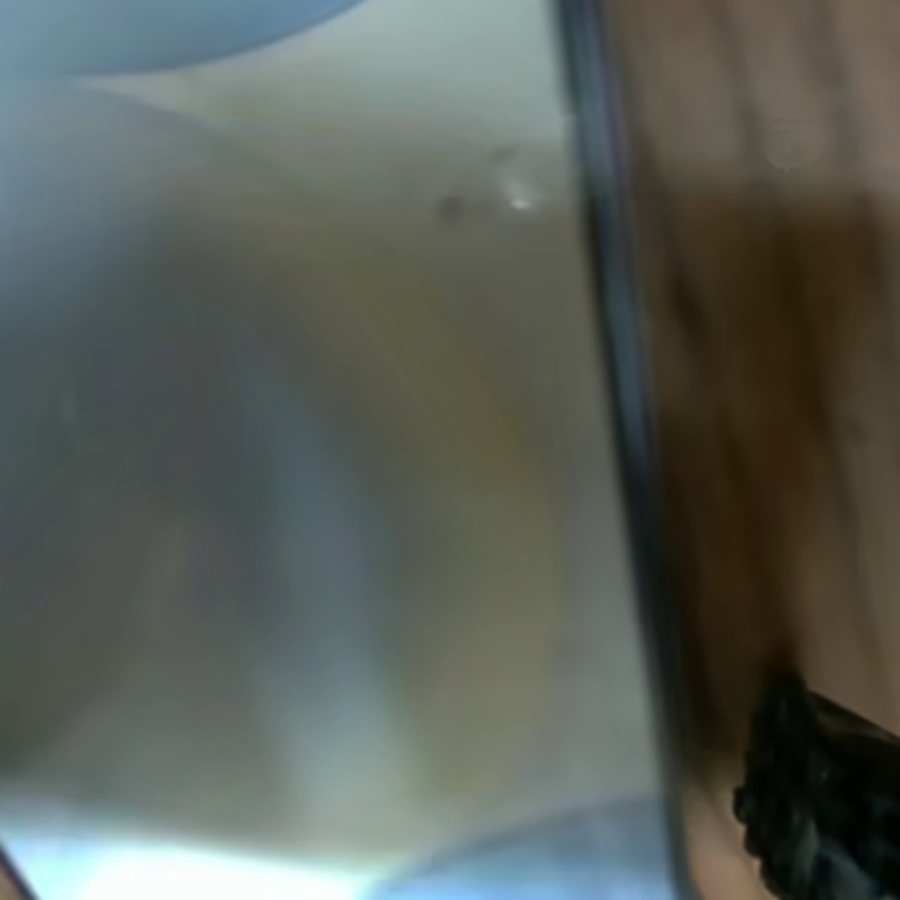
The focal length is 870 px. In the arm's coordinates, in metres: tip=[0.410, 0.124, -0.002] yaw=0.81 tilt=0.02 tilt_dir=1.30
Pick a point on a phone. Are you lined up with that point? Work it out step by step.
Phone: pixel (107, 235)
Going straight down, the gripper lands at: (340, 728)
Gap right in the image ≈ -0.020 m
Gap up in the image ≈ 0.054 m
Image right, in the arm's axes = (cos(yaw), sin(yaw)) = (cos(0.81), sin(0.81)) = (0.689, 0.724)
Image up, in the arm's axes = (-sin(yaw), cos(yaw)) = (-0.724, 0.689)
Move = gap right × image right + gap up × image up = -0.020 × (0.689, 0.724) + 0.054 × (-0.724, 0.689) = (-0.053, 0.023) m
Target = tip + move = (0.410, 0.124) + (-0.053, 0.023) = (0.357, 0.147) m
Distance to move = √((-0.053)² + 0.023²) = 0.058 m
Lined up (within 0.02 m)? 0.058 ≥ 0.02, so no
